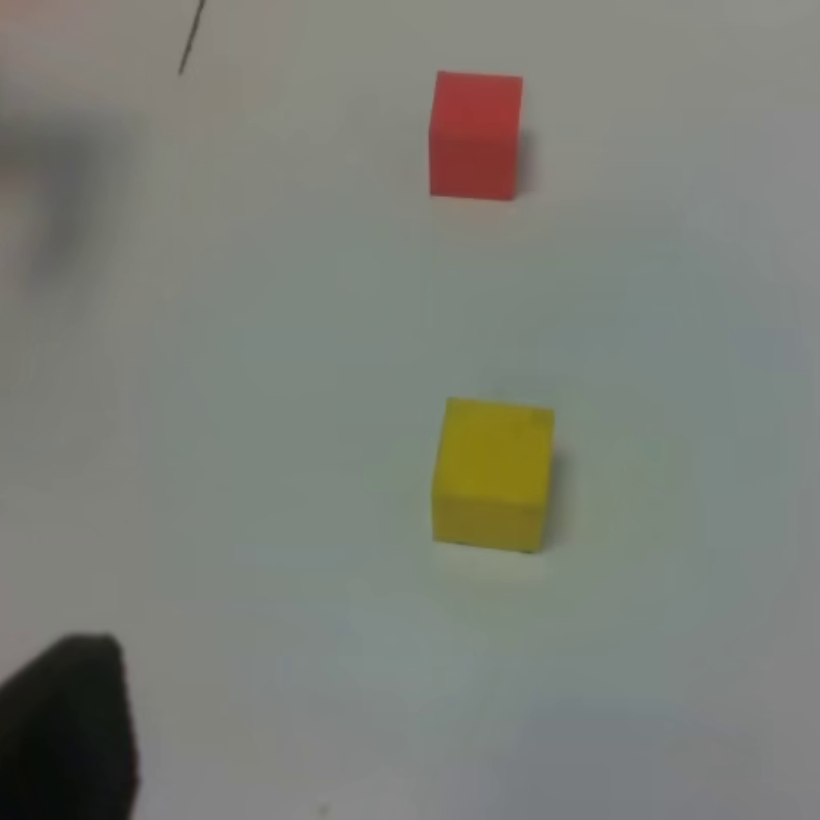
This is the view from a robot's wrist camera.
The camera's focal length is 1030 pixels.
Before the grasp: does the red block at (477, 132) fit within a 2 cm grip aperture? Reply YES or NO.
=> NO
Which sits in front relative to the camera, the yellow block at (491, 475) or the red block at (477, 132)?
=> the yellow block
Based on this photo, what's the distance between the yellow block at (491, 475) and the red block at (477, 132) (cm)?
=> 18.2 cm
